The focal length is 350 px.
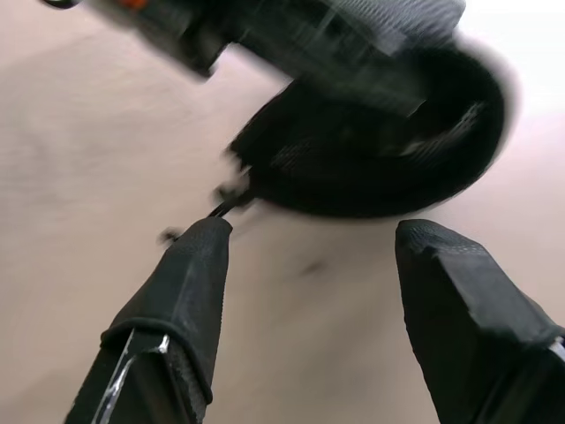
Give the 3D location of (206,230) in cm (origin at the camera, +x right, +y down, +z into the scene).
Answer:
(-1.8, 0.5, 8.9)

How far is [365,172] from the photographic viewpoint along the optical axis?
0.427ft

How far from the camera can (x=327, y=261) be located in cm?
12.5

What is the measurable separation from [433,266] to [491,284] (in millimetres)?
11

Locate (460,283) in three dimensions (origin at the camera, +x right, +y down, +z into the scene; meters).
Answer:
(0.032, 0.012, 0.060)

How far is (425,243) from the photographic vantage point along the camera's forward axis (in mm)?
76

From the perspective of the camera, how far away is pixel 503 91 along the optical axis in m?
0.12

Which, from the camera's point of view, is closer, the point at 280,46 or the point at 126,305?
the point at 126,305

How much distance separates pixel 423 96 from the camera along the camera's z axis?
0.11 meters

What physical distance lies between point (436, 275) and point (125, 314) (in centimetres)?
5.7

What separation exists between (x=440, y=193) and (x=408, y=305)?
0.06 m

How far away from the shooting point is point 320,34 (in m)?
0.10

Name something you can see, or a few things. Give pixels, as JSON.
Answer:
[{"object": "pouch", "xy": [371, 150]}]

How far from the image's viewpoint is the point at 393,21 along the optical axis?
101 millimetres

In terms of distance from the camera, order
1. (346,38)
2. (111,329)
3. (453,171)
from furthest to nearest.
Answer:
(453,171) > (346,38) > (111,329)

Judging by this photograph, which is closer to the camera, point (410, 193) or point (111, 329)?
point (111, 329)

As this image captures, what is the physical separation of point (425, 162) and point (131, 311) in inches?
4.31

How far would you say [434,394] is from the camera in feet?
0.23
